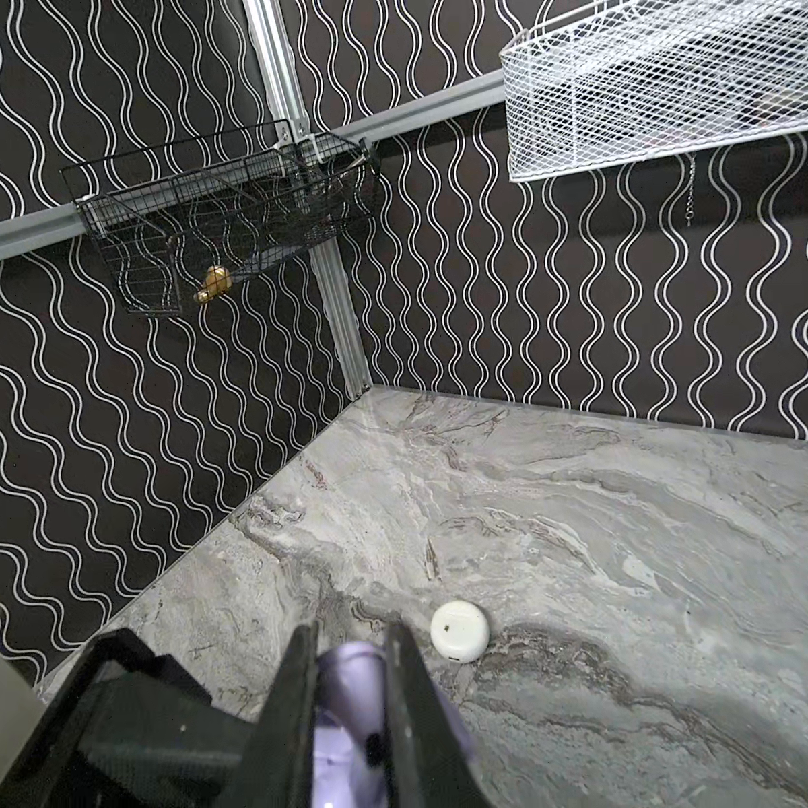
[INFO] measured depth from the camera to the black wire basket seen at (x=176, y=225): 23.4 inches
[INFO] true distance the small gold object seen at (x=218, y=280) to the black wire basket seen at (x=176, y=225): 6.4 inches
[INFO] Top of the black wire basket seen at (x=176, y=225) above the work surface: 16.6 inches
